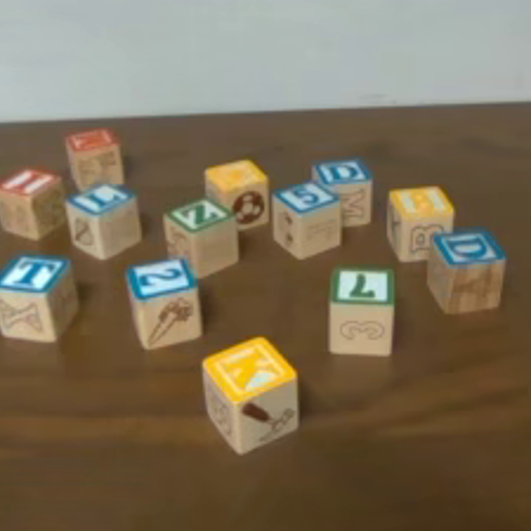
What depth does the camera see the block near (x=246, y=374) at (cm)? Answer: 30.8 centimetres.
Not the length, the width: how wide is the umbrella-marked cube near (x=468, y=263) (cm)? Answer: 3.7 centimetres.
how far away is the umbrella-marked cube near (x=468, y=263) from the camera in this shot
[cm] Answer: 37.8 centimetres.
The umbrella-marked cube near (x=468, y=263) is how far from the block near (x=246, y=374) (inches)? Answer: 5.2 inches.
